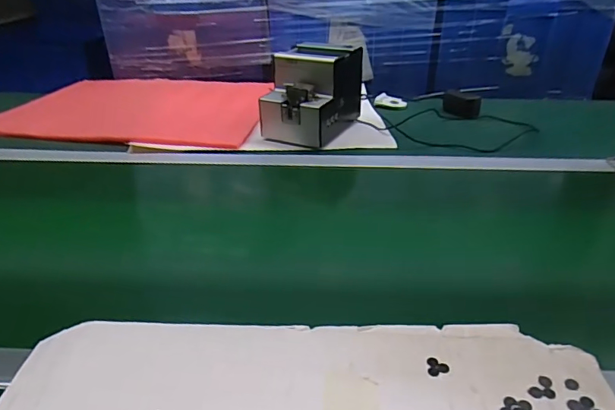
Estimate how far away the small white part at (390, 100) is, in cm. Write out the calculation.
Edges: (374, 98), (407, 104)
True size ≈ 7.6 cm
Apparent size = sqrt((407 - 374)^2 + (104 - 98)^2) = 34 px
Focal length ≈ 460 px
Distance = focal length * true size / apparent size = 460 * 7.6 / 34 = 102.8 cm
